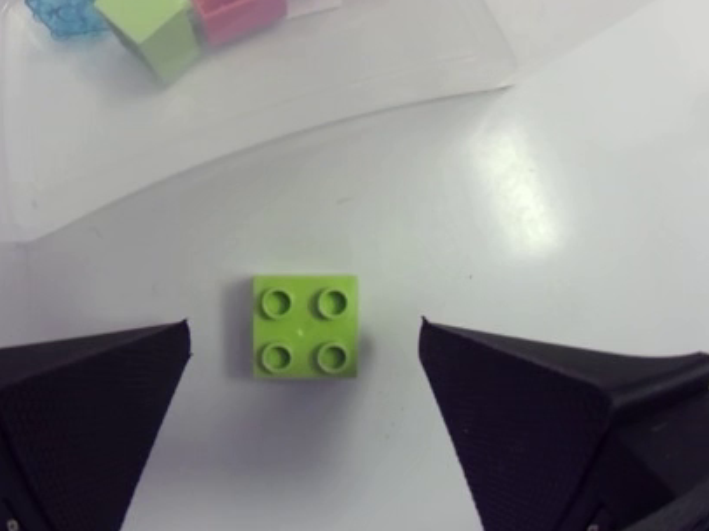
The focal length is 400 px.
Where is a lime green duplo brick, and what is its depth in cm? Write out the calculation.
Position in the image: (306, 304)
Endpoints: (254, 327), (357, 327)
Size in the image = 357 − 254 = 103 px
True size ≈ 3.0 cm
Depth = focal length × true size ÷ size in the image = 400 × 3.0 ÷ 103 = 11.7 cm
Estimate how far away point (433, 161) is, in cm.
13.7
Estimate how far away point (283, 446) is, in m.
0.13
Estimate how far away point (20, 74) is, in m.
0.14
